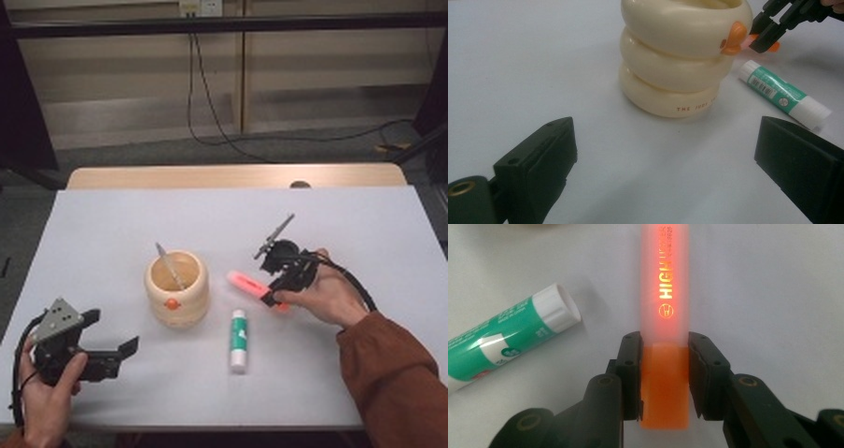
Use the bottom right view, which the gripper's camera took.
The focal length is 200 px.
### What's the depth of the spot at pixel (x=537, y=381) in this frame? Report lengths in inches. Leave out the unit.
5.0

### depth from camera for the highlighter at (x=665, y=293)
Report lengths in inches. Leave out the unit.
3.2

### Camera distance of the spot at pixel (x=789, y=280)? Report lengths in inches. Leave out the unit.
4.9

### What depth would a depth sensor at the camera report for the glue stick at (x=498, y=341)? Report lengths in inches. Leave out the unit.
4.1

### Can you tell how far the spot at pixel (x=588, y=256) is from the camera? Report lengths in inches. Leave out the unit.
5.2

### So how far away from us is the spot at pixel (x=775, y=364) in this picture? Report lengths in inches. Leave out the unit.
4.7

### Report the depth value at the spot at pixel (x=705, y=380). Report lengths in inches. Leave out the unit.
2.8

